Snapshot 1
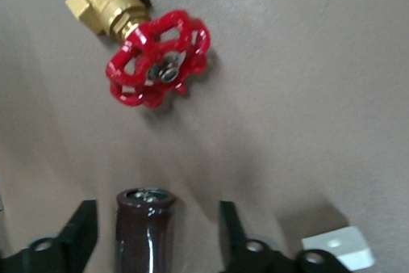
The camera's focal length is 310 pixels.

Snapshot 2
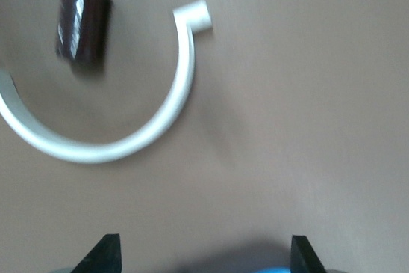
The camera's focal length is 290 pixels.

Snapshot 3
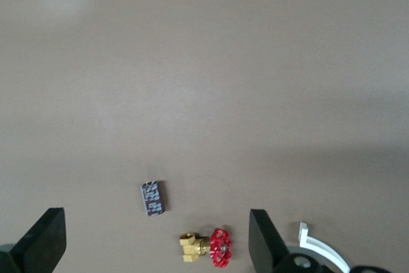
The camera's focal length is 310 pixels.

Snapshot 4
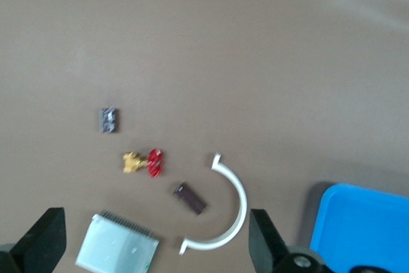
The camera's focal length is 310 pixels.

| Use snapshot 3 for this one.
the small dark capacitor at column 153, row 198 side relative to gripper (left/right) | Left |
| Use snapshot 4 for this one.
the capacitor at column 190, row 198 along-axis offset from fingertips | 16.0 in |
